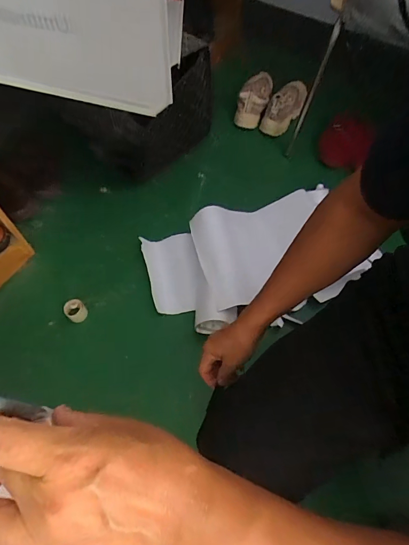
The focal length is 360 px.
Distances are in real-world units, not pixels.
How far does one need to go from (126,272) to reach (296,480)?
2.040 ft

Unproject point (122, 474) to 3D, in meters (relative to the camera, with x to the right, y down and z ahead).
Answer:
(-0.048, 0.117, 0.207)

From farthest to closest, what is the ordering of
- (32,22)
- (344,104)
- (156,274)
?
1. (344,104)
2. (156,274)
3. (32,22)

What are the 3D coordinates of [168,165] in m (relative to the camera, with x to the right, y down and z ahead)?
(-0.119, -0.356, 1.180)

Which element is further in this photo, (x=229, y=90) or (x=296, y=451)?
(x=229, y=90)

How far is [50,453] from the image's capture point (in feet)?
0.651

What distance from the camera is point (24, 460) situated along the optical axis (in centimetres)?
19.6

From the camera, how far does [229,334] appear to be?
0.574 meters

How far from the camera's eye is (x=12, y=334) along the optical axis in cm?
96.0

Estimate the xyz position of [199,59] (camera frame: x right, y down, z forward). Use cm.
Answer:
(-1.2, -57.5, 96.1)

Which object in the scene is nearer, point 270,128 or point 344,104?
point 344,104

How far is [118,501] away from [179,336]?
701 millimetres

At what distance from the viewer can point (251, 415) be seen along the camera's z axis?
0.545 m

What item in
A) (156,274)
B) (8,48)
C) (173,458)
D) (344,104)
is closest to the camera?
(173,458)

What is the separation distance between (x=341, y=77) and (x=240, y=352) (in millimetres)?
870

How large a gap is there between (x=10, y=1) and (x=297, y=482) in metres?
0.717

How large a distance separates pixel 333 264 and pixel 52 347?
823mm

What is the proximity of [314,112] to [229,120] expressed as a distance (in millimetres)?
276

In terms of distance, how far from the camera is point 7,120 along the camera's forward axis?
1.132m

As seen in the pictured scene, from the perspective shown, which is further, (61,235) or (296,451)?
(61,235)

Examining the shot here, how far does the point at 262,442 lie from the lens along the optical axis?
525mm

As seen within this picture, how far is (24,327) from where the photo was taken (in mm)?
979

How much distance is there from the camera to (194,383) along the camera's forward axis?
35.38 inches
